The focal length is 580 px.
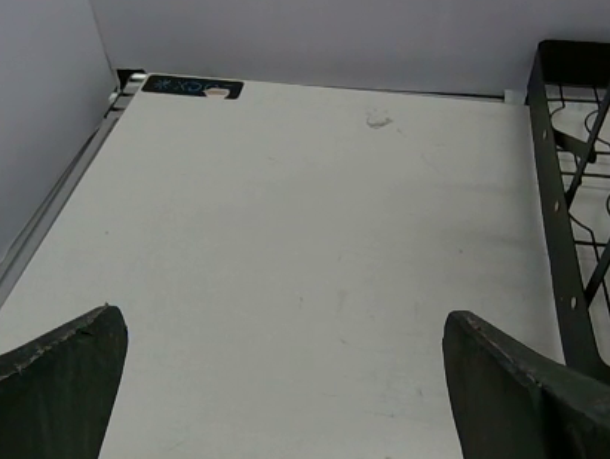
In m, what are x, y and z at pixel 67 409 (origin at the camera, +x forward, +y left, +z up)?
(0.114, 0.047, -0.036)

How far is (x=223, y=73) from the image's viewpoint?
0.683m

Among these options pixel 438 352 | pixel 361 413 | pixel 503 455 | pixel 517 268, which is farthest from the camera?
pixel 517 268

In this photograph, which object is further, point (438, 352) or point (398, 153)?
point (398, 153)

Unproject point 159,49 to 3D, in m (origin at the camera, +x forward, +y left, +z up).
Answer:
(0.672, 0.166, 0.204)

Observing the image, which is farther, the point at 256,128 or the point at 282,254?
the point at 256,128

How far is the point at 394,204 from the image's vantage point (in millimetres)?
519

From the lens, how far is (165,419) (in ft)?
1.253

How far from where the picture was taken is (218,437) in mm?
372

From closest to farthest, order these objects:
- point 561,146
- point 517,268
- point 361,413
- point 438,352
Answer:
point 361,413 < point 438,352 < point 517,268 < point 561,146

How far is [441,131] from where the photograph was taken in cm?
59.0

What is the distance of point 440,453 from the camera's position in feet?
1.191

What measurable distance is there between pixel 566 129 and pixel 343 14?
10.01 inches

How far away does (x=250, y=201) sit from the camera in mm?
525

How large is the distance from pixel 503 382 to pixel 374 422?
29.3cm

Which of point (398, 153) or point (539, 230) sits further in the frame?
point (398, 153)

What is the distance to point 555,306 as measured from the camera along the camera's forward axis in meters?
0.425

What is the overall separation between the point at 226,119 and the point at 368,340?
11.79 inches

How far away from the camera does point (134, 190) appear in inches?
21.15

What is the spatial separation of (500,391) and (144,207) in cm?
45.7

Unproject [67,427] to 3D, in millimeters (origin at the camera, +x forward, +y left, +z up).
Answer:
(114, 47, -39)

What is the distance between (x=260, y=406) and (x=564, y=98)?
0.455m

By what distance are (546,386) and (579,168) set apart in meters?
0.376
